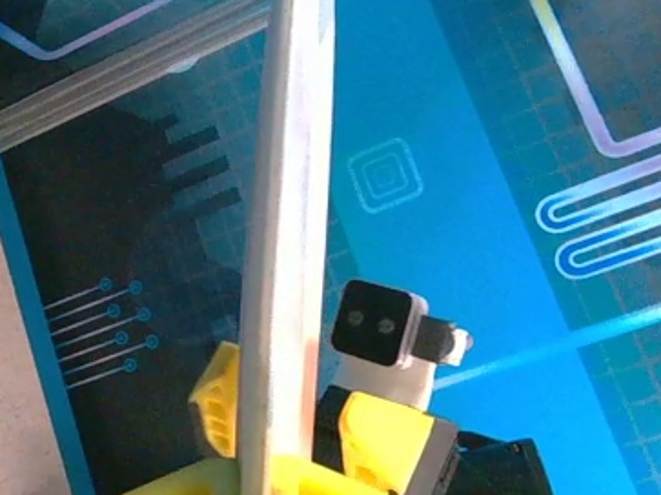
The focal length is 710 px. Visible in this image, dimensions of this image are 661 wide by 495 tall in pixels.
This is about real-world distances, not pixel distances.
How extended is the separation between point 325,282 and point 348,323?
47.1cm

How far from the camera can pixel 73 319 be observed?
90.5 centimetres

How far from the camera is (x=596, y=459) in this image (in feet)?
2.571

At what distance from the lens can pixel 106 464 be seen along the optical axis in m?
0.877

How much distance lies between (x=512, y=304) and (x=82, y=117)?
1.951ft

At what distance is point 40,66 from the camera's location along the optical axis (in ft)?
2.780

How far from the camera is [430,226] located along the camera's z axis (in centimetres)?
83.2

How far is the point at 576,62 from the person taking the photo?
815 mm

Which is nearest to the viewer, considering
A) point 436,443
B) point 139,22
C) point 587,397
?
point 436,443

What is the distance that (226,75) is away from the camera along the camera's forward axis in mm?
891

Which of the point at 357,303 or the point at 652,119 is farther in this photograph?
the point at 652,119

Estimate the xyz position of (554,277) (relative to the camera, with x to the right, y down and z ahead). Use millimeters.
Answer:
(240, 32, 803)

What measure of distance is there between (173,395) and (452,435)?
0.619 m

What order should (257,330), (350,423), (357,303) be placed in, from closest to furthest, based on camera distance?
(257,330), (350,423), (357,303)

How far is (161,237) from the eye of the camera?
2.927 ft

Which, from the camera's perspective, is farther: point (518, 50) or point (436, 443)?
point (518, 50)

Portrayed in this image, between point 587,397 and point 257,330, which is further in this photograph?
point 587,397

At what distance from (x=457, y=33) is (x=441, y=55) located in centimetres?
3.1

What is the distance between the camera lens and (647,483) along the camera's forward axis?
30.43 inches

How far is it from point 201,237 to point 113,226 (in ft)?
0.408

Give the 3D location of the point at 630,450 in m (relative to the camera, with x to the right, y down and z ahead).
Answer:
(0.308, 0.210, 0.778)

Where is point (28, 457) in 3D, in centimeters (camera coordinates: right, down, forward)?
(-33.7, 23.6, 75.8)

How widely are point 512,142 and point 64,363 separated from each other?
619 millimetres
